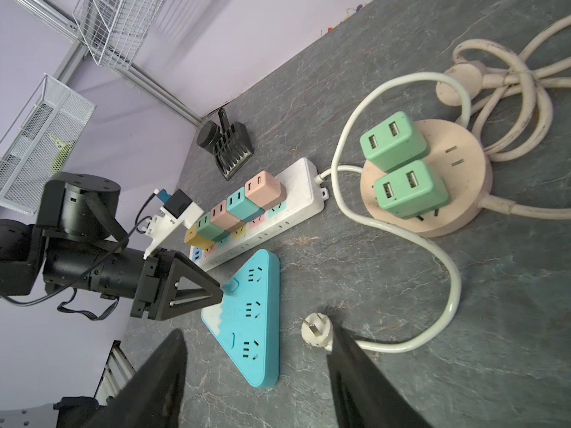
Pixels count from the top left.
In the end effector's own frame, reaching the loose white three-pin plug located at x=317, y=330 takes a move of 2.4 inches to the right, 4.6 inches down and 4.0 inches forward.
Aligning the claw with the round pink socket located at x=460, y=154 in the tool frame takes 6.6 inches to the right and 1.4 inches up.
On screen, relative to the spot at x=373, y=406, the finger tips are higher.
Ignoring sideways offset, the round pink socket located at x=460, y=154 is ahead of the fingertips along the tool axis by 5.3 inches.
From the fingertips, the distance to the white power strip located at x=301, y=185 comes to 10.0 inches.
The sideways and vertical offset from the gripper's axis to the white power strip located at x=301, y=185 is 2.4 inches to the right and 1.2 inches down.
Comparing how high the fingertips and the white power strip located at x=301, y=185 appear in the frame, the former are lower.
